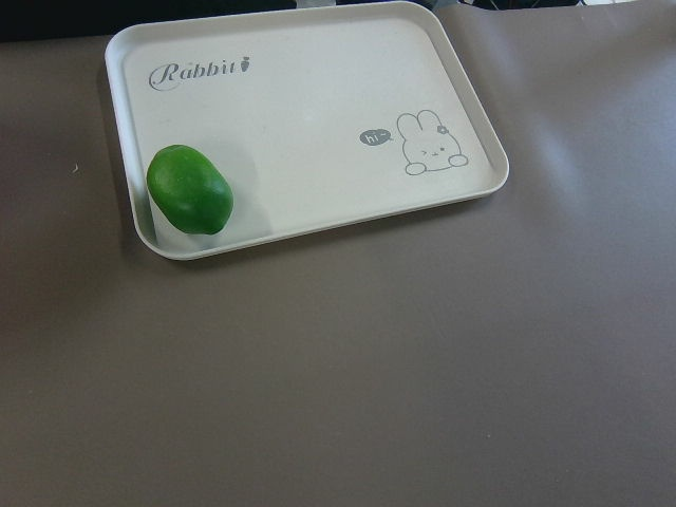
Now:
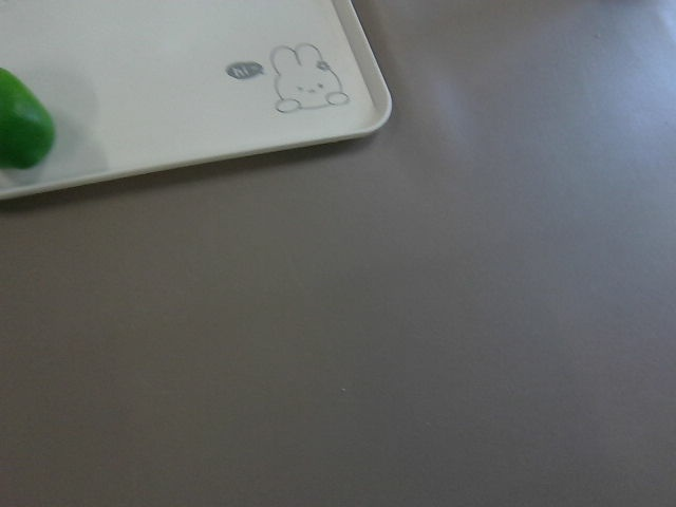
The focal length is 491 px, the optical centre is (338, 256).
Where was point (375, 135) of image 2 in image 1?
[495, 194]
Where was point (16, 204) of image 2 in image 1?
[198, 263]
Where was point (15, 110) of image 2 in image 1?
[207, 185]
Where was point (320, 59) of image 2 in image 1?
[439, 124]
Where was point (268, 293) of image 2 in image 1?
[412, 341]
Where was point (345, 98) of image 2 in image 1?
[465, 160]
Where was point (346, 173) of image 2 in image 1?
[471, 230]
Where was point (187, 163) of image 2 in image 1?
[337, 224]
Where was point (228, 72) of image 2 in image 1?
[362, 139]
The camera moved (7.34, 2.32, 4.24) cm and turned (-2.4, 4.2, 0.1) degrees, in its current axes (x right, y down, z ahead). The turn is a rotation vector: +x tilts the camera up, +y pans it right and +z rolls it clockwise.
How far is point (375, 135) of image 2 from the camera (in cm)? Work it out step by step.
Same point in image 1: (495, 194)
Lens distortion: small
Corrected for the turn = (495, 194) rotated by (2.4, -4.2, -0.1) degrees = (457, 174)
Parallax in x = 457 - 375 = 82 px
Pixels from centre = 457 - 338 = 119 px
Depth = (focal length × move right - pixels from centre × move ahead) / parallax = (491 × 7.34 - 119 × 4.24) / 82 = (3603.94 - 504.56) / 82 = 3099.38 / 82 = 37.8 cm
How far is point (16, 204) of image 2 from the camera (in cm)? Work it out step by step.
Same point in image 1: (198, 263)
Lens distortion: small
Corrected for the turn = (198, 263) rotated by (2.4, -4.2, -0.1) degrees = (158, 243)
Parallax in x = 158 - 16 = 142 px
Pixels from centre = 158 - 338 = -180 px
Depth = (focal length × move right - pixels from centre × move ahead) / parallax = (491 × 7.34 - (-180) × 4.24) / 142 = (3603.94 - (-763.2)) / 142 = 4367.14 / 142 = 30.8 cm
